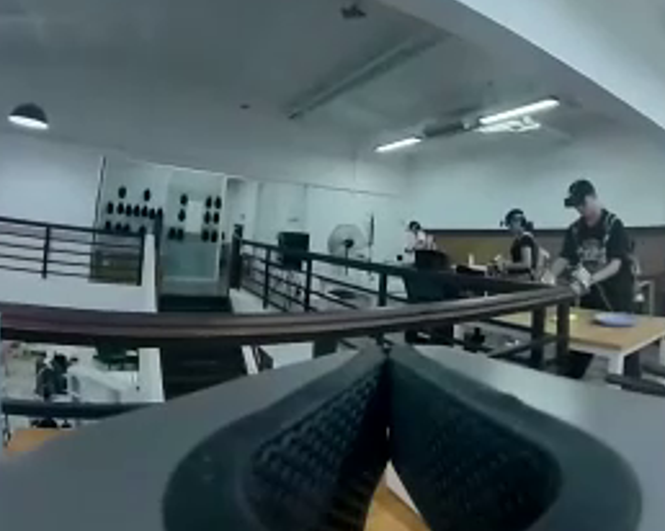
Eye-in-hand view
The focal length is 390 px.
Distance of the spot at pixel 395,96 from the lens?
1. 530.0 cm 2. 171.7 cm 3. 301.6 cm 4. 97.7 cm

1.

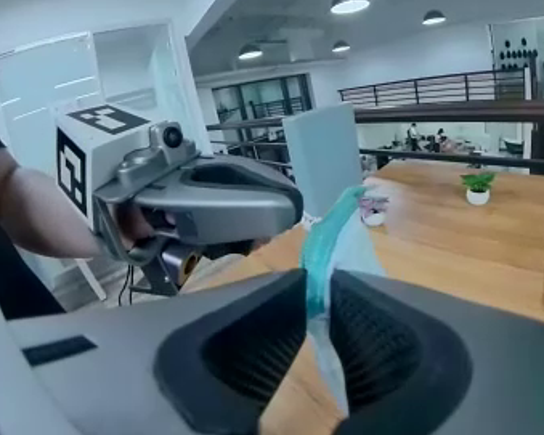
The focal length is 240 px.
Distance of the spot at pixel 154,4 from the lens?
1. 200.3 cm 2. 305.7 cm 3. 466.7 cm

1.

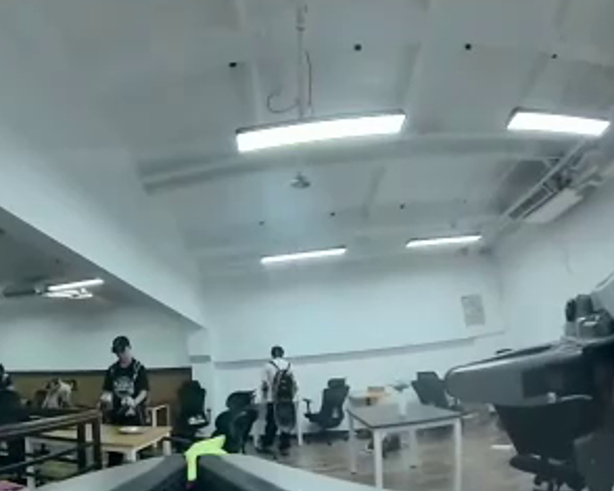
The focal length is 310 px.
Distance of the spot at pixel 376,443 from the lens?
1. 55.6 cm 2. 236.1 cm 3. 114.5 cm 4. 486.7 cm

2.

